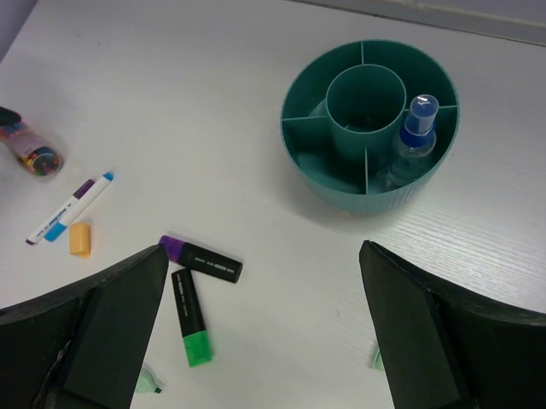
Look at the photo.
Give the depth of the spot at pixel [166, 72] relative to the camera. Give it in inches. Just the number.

18.8

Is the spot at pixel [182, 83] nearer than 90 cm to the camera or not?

Yes.

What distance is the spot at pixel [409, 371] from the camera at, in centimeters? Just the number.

9.8

